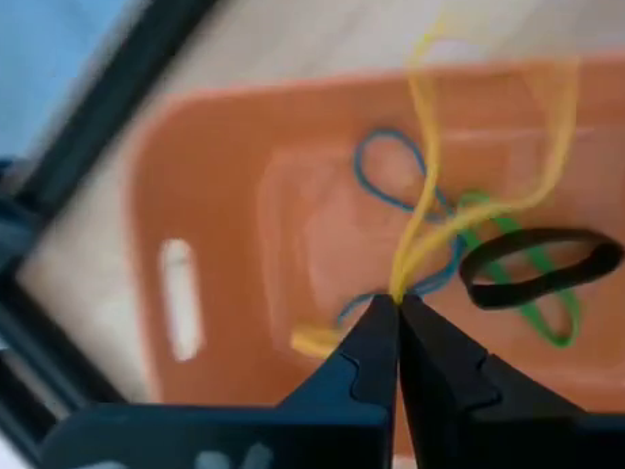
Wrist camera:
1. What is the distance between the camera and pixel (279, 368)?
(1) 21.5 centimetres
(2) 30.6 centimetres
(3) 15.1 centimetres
(1) 21.5 centimetres
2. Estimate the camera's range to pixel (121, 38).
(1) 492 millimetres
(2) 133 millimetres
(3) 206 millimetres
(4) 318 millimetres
(3) 206 millimetres
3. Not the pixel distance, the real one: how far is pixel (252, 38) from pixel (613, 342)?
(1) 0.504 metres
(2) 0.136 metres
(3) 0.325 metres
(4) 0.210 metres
(4) 0.210 metres
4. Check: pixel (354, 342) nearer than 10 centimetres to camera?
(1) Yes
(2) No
(1) Yes
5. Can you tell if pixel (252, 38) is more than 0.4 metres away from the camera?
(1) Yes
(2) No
(2) No
